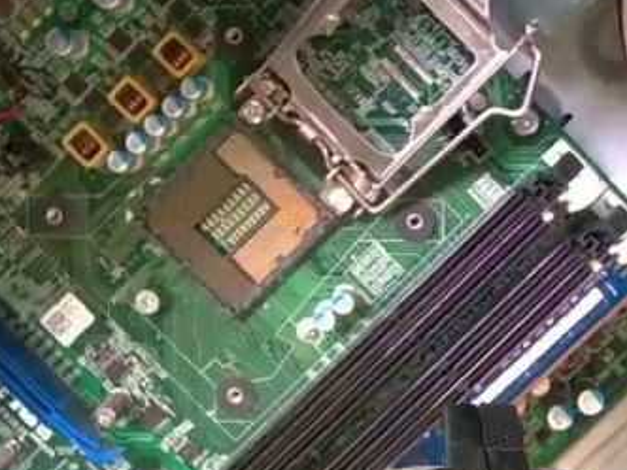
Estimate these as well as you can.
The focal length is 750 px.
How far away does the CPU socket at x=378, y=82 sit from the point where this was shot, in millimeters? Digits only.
215
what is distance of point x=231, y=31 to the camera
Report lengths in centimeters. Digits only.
21.8
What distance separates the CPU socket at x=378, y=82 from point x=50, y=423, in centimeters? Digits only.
14.0
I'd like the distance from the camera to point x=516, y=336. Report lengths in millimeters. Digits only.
212
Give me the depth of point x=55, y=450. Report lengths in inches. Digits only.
9.5
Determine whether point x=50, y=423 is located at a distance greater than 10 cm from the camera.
Yes
